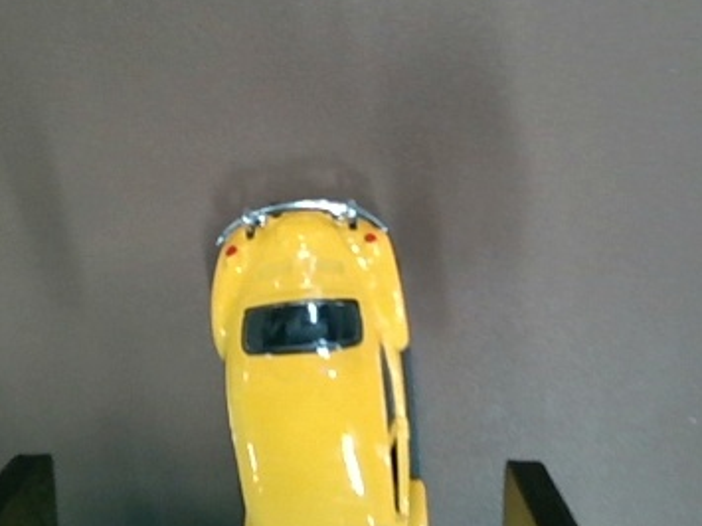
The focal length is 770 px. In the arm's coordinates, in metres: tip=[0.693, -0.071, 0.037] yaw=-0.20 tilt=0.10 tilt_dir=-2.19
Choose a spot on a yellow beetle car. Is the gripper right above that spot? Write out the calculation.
Yellow beetle car: at (315, 414)
Where the gripper would land: (288, 467)
Offset right in the picture ≈ 0.006 m
Offset up in the picture ≈ 0.012 m
Picture right, in the arm's axes = (cos(yaw), sin(yaw)) = (cos(-0.20), sin(-0.20)) = (0.980, -0.199)
Picture up, in the arm's axes = (-sin(yaw), cos(yaw)) = (0.199, 0.980)
Move = offset right × picture right + offset up × picture up = 0.006 × (0.980, -0.199) + 0.012 × (0.199, 0.980) = (0.008, 0.011) m
Goal = tip + move = (0.693, -0.071) + (0.008, 0.011) = (0.701, -0.060) m
Distance to move = √(0.008² + 0.011²) = 0.014 m
Lined up (within 0.02 m)? 0.014 < 0.02, so yes
